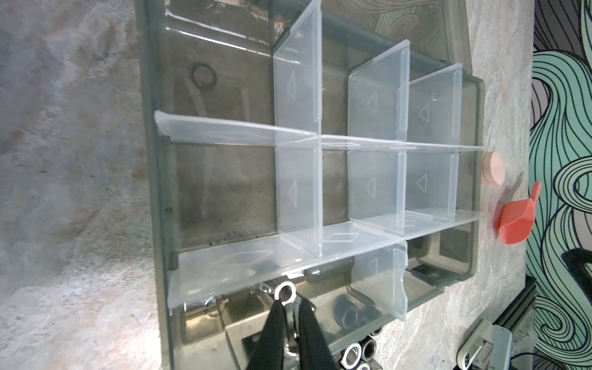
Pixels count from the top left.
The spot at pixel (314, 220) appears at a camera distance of 11.4 cm.
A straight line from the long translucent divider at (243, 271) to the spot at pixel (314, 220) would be 4.4 cm long.
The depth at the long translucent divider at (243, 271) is 10.2 cm.
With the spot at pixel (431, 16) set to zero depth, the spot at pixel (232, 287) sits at -15.3 cm.
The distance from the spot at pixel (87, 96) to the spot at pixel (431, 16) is 33.6 cm.
